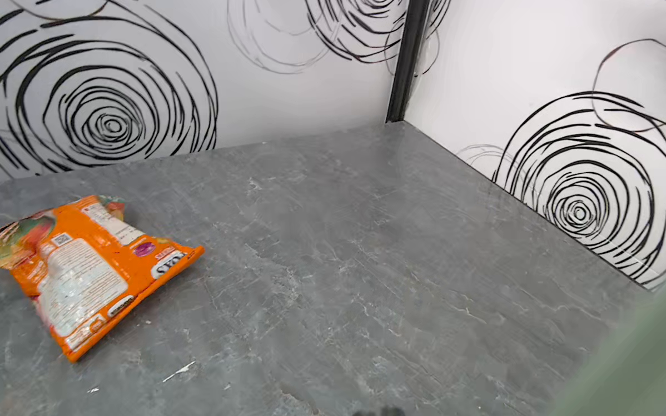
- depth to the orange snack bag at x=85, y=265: 13.7 inches
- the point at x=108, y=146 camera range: 23.4 inches
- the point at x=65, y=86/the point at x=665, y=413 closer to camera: the point at x=665, y=413
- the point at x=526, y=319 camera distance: 15.9 inches
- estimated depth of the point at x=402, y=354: 13.9 inches
